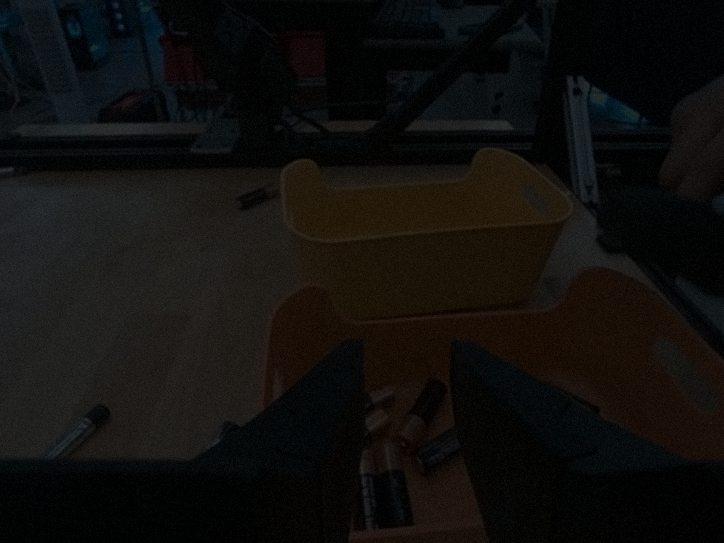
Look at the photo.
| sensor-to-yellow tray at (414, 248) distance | 32 cm |
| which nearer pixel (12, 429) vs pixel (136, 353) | pixel (12, 429) |
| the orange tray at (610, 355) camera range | 28 cm |
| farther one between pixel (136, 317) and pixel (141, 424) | pixel (136, 317) |
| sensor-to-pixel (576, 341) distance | 29 cm |
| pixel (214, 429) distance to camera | 28 cm |
